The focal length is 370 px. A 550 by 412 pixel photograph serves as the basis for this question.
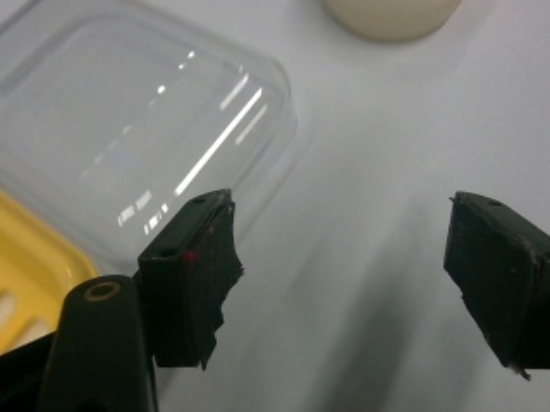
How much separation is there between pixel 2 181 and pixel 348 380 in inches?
6.37

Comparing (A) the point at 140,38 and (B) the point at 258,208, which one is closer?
(B) the point at 258,208

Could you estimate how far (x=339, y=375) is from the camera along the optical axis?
0.119m

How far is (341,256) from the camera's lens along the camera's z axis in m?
0.133

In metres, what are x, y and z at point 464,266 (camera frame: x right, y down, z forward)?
(0.046, 0.015, 0.086)

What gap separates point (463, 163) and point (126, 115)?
5.66 inches

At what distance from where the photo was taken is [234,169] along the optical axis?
0.153m

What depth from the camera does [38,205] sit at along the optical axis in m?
0.160

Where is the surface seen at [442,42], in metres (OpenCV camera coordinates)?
(0.075, -0.074, 0.161)

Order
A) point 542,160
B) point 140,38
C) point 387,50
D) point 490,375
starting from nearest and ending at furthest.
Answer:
point 490,375 < point 542,160 < point 387,50 < point 140,38

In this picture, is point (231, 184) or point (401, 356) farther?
point (231, 184)

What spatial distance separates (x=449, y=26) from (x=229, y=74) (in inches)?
4.05

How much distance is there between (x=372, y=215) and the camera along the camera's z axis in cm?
13.7

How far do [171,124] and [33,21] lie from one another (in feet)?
0.355

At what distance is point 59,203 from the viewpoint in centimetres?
15.9

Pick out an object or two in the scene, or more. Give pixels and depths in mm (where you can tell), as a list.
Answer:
- lid (116, 129): 169 mm
- soap (391, 14)

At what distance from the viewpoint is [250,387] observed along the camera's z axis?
122 millimetres

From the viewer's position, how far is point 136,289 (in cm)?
7.0
